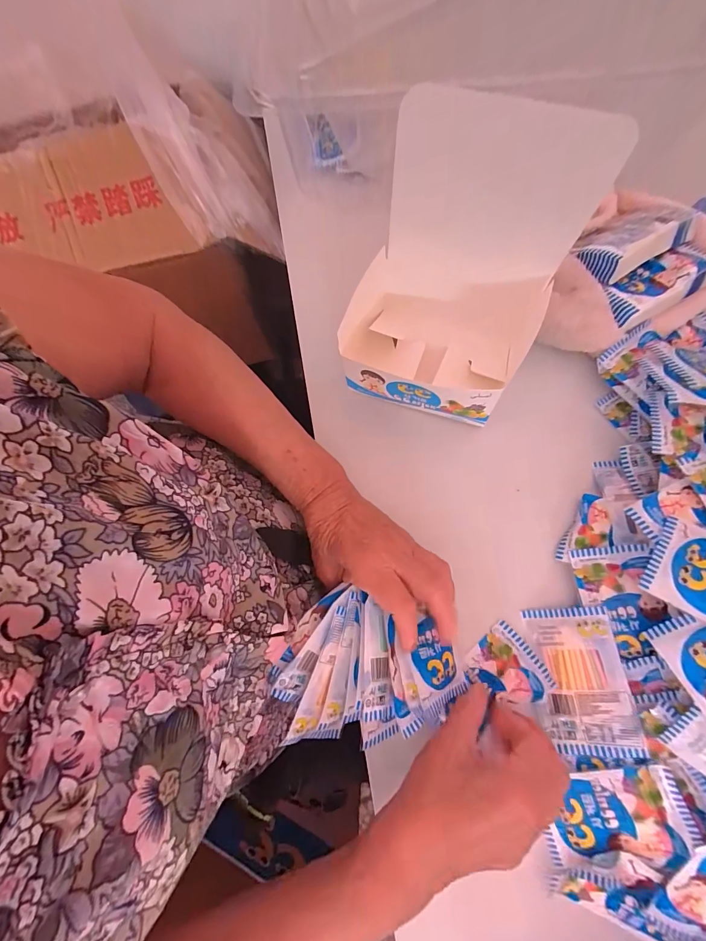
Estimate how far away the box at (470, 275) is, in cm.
27.9
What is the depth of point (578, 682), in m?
0.29
